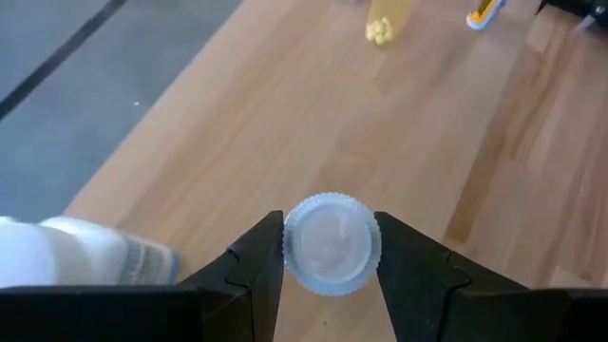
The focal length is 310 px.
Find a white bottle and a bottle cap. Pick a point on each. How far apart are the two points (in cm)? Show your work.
White bottle: pixel (66, 251), depth ≈ 9.4 cm
Bottle cap: pixel (332, 243), depth ≈ 9.3 cm
Difference in the image plane ≈ 8.2 cm
Depth difference = 9.4 - 9.3 = 0.1 cm
Distance = sqrt(difference in the image plane^2 + depth difference^2) = sqrt(8.2^2 + 0.1^2) = 8.2 cm
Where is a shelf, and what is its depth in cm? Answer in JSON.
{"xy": [286, 114], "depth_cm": 20.0}
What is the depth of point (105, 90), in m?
1.354
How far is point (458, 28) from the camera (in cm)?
22.4
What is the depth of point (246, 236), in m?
0.083
